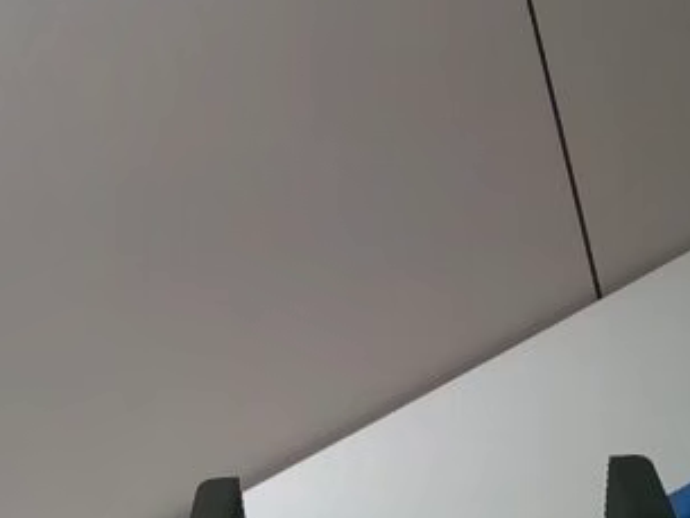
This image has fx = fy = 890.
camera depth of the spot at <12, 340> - 477 mm
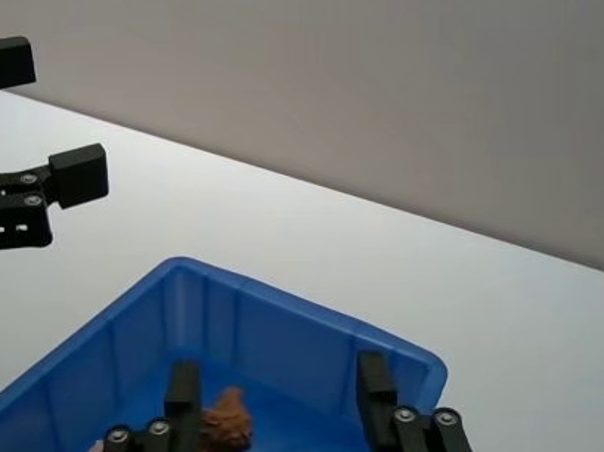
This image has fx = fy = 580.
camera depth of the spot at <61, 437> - 293 mm
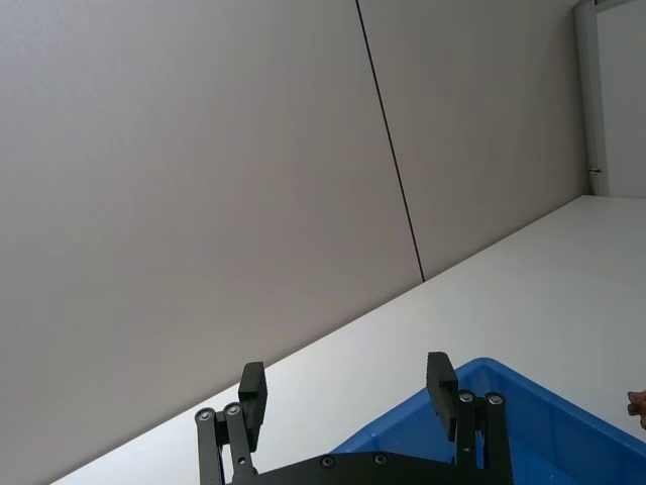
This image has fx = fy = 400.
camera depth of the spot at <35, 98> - 397 mm
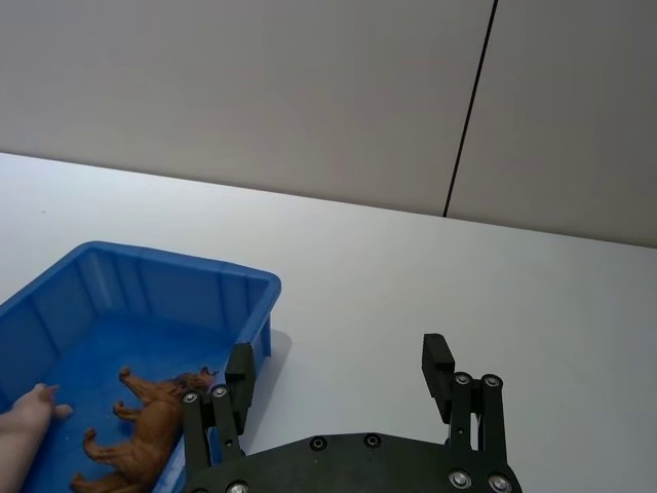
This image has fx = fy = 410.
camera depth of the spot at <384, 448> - 109 mm
